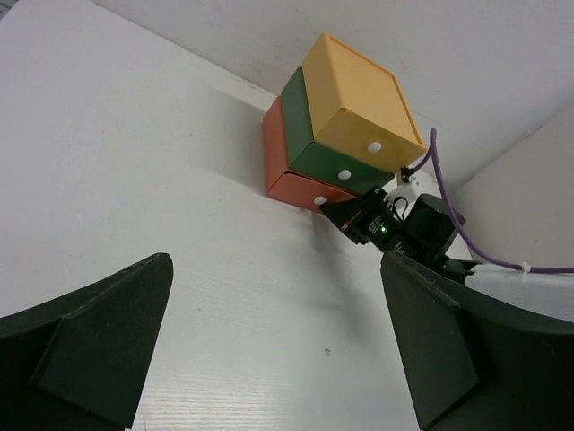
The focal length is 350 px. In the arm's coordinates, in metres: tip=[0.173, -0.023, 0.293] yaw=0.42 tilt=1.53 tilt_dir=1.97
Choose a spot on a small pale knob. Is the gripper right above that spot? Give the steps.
Small pale knob: at (373, 147)
Going straight down, the gripper lands at: (130, 386)
Error right in the image ≈ 0.240 m
Error up in the image ≈ 0.335 m
Image right, in the arm's axes = (cos(yaw), sin(yaw)) = (cos(0.42), sin(0.42)) = (0.913, 0.408)
Image up, in the arm's axes = (-sin(yaw), cos(yaw)) = (-0.408, 0.913)
Move = error right × image right + error up × image up = 0.240 × (0.913, 0.408) + 0.335 × (-0.408, 0.913) = (0.082, 0.404) m
Goal = tip + move = (0.173, -0.023) + (0.082, 0.404) = (0.255, 0.381) m
Distance to move = √(0.082² + 0.404²) = 0.412 m
Lined up (within 0.02 m)? 0.412 ≥ 0.02, so no
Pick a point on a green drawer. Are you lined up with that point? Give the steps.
Green drawer: at (316, 161)
Going straight down, the gripper lands at: (130, 386)
Error right in the image ≈ 0.178 m
Error up in the image ≈ 0.333 m
Image right, in the arm's axes = (cos(yaw), sin(yaw)) = (cos(0.42), sin(0.42)) = (0.913, 0.408)
Image up, in the arm's axes = (-sin(yaw), cos(yaw)) = (-0.408, 0.913)
Move = error right × image right + error up × image up = 0.178 × (0.913, 0.408) + 0.333 × (-0.408, 0.913) = (0.027, 0.377) m
Goal = tip + move = (0.173, -0.023) + (0.027, 0.377) = (0.200, 0.354) m
Distance to move = √(0.027² + 0.377²) = 0.378 m
Lined up (within 0.02 m)? 0.378 ≥ 0.02, so no
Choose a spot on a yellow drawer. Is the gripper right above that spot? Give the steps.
Yellow drawer: at (357, 103)
Going straight down, the gripper lands at: (130, 386)
Error right in the image ≈ 0.182 m
Error up in the image ≈ 0.364 m
Image right, in the arm's axes = (cos(yaw), sin(yaw)) = (cos(0.42), sin(0.42)) = (0.913, 0.408)
Image up, in the arm's axes = (-sin(yaw), cos(yaw)) = (-0.408, 0.913)
Move = error right × image right + error up × image up = 0.182 × (0.913, 0.408) + 0.364 × (-0.408, 0.913) = (0.018, 0.407) m
Goal = tip + move = (0.173, -0.023) + (0.018, 0.407) = (0.191, 0.384) m
Distance to move = √(0.018² + 0.407²) = 0.407 m
Lined up (within 0.02 m)? 0.407 ≥ 0.02, so no
